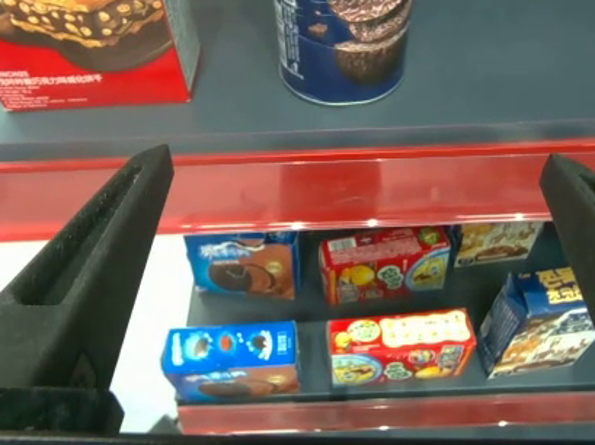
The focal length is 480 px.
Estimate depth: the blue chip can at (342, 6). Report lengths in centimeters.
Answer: Approximately 20 cm.
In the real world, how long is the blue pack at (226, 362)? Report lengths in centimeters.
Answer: Estimated 13 cm.
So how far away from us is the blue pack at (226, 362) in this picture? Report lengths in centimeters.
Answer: Around 46 cm.
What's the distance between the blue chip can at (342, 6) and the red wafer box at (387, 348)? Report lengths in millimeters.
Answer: approx 364 mm
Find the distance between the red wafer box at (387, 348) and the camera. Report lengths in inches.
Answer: The red wafer box at (387, 348) sits about 19 in away.
